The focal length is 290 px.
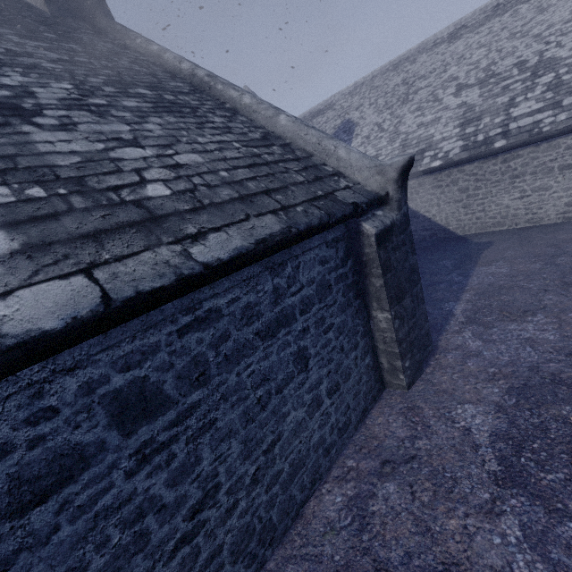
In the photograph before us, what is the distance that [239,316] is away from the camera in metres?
2.60

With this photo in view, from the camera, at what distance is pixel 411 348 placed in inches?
172

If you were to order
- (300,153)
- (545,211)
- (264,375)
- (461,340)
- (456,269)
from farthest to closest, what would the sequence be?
(545,211)
(456,269)
(461,340)
(300,153)
(264,375)

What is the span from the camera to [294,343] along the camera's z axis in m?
3.10

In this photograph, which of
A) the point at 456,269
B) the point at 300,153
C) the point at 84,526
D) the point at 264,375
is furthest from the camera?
the point at 456,269

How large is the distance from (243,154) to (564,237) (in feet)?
31.7

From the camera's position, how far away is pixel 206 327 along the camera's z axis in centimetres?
237

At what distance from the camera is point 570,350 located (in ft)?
13.6

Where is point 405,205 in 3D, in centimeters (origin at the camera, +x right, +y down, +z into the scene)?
(181, -123, 435)

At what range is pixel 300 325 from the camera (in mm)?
3178

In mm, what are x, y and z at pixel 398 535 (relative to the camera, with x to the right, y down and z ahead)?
(1041, 2318, 2654)

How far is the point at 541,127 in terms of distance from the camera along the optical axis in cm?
909

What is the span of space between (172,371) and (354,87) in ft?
69.6

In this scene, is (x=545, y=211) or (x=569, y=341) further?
(x=545, y=211)

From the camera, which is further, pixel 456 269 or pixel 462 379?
pixel 456 269

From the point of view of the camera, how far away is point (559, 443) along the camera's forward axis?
3000 millimetres

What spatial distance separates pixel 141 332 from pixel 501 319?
609cm

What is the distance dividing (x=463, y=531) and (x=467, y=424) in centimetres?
128

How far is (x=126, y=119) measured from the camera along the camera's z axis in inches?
141

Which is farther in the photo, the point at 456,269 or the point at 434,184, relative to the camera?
the point at 434,184

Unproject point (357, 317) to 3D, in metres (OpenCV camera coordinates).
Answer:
(0.99, 0.44, 3.99)

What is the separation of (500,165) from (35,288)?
42.7ft

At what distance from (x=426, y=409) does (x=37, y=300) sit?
4.36 metres
